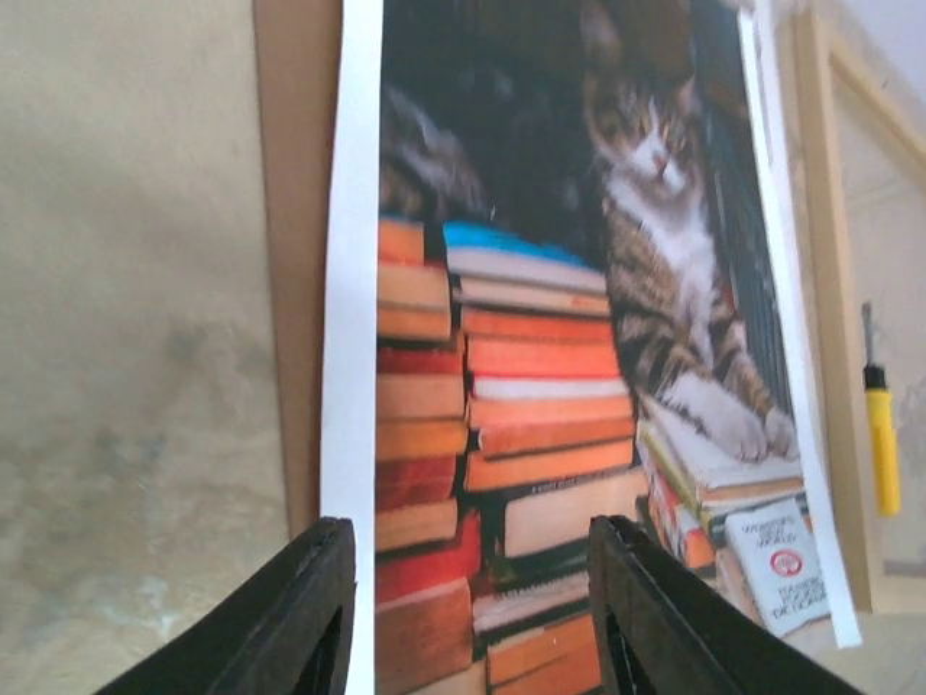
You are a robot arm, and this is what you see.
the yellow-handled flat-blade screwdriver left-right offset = right: 273 millimeters
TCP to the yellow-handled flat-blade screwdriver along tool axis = 261 millimeters
